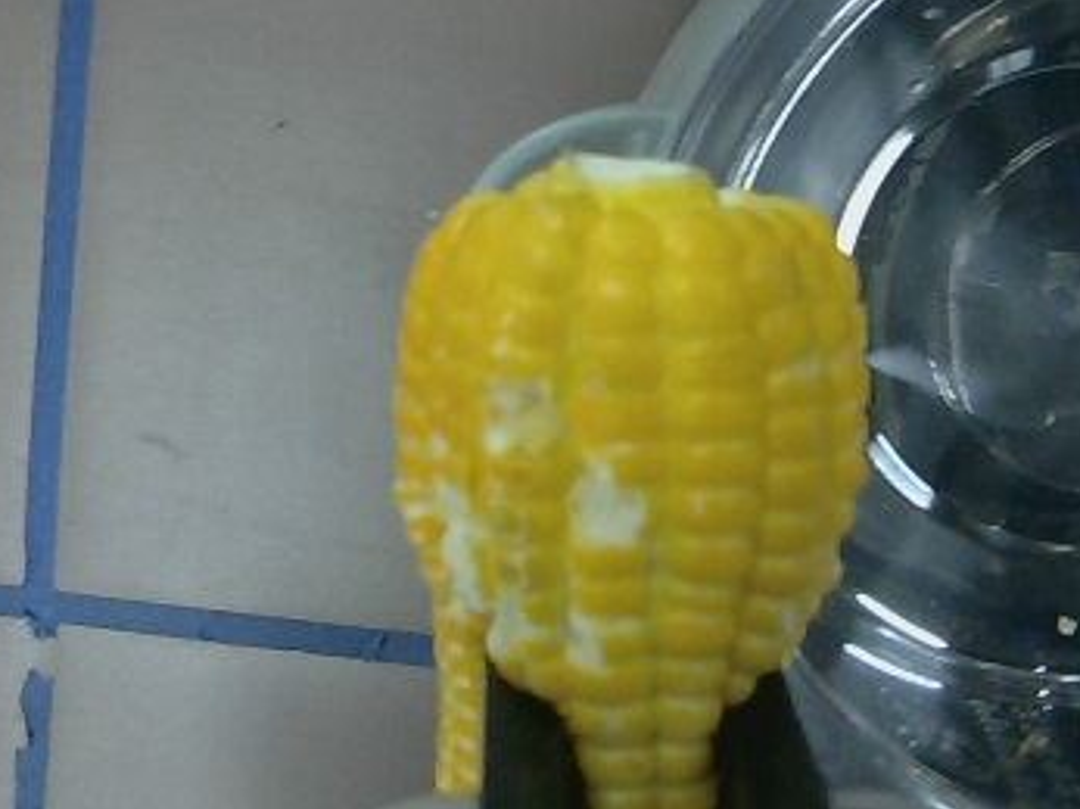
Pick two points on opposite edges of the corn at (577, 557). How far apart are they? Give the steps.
True size ≈ 4.3 cm
Edge pixels: (418, 552), (835, 567)
Apparent size = √((835 - 418)² + (567 - 552)²) = 417 px
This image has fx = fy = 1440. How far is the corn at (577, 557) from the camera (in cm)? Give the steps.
Distance = focal length × true size / apparent size = 1440 × 4.3 / 417 = 14.8 cm
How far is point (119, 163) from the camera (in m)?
0.42
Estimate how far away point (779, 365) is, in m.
0.14
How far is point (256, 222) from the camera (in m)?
0.42
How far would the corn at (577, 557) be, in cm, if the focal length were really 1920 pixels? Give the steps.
Distance = focal length × true size / apparent size = 1920 × 4.3 / 417 = 19.8 cm
